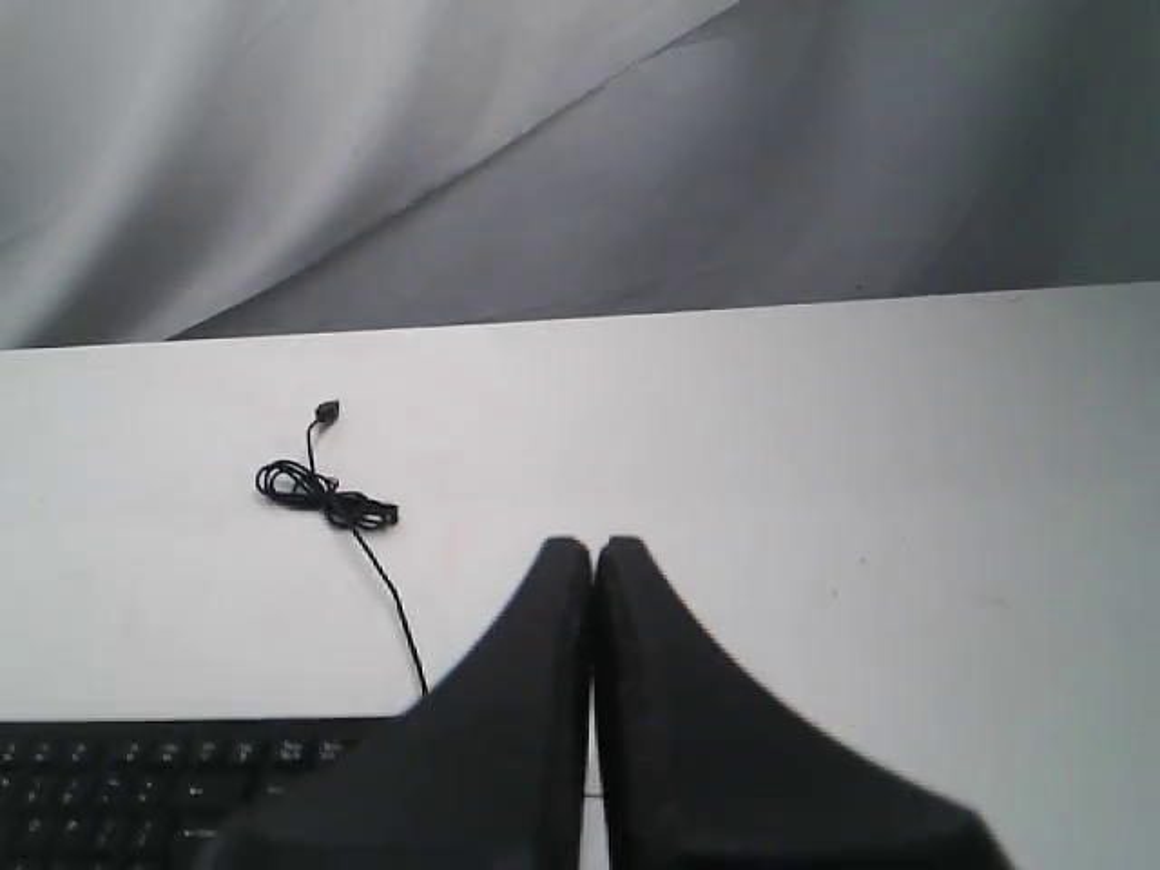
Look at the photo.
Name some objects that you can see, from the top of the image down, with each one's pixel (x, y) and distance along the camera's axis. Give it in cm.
gray fabric curtain: [774, 151], 90.1 cm
gray fabric curtain: [165, 165], 98.6 cm
black USB cable: [287, 483], 61.0 cm
black keyboard: [100, 794], 41.1 cm

